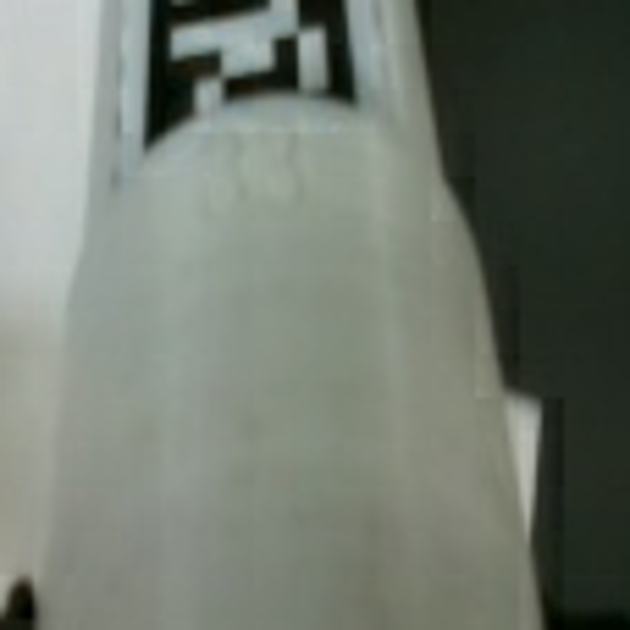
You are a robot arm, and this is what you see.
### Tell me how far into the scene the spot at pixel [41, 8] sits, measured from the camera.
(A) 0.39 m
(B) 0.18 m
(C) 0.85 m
(B) 0.18 m

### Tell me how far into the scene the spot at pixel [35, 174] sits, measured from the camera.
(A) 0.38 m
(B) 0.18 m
(B) 0.18 m

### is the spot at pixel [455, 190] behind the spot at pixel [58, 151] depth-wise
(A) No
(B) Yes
(B) Yes

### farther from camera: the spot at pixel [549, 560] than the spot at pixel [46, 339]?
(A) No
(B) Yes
(B) Yes

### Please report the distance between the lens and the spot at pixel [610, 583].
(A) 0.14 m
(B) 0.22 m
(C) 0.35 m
(B) 0.22 m

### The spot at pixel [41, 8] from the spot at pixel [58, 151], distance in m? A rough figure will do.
0.02 m

